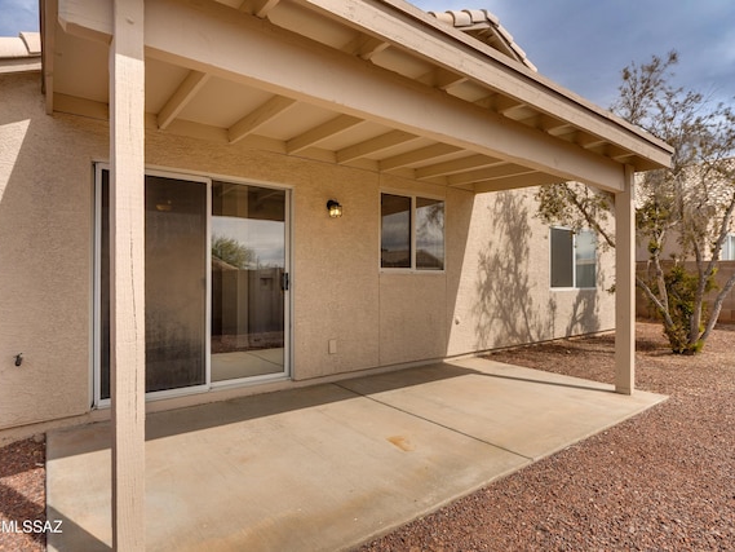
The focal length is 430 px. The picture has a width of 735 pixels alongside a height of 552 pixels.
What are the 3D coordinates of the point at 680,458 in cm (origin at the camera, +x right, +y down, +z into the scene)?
(271, 158, 372)

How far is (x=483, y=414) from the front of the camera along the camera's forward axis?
4772mm

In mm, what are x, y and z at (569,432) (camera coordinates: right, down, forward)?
(2003, 1556, 4253)

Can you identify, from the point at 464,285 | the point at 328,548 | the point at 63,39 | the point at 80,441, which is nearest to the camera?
the point at 328,548

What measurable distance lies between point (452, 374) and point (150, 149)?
200 inches

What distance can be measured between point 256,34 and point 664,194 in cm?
804

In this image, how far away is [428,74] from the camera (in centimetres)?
343

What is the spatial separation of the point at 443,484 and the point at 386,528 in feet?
2.31

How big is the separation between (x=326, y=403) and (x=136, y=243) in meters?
3.38

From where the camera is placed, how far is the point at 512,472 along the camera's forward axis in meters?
3.38

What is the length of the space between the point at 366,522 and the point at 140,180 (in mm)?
2409

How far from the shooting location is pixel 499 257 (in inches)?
327

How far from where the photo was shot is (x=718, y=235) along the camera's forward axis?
844 centimetres

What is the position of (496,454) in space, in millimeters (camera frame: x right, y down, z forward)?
(1116, 1544, 3692)

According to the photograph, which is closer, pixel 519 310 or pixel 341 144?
pixel 341 144

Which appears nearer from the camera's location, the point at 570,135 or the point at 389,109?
the point at 389,109

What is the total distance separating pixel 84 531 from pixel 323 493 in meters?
1.47

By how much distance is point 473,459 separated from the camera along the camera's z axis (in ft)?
11.8

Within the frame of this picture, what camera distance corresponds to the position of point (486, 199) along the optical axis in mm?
8120

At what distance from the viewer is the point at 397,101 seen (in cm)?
334

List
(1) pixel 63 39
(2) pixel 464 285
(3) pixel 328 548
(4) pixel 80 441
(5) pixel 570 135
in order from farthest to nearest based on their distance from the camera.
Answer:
1. (2) pixel 464 285
2. (5) pixel 570 135
3. (4) pixel 80 441
4. (1) pixel 63 39
5. (3) pixel 328 548

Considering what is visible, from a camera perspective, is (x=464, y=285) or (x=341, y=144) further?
(x=464, y=285)

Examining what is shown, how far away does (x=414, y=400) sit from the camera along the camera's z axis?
5233 mm
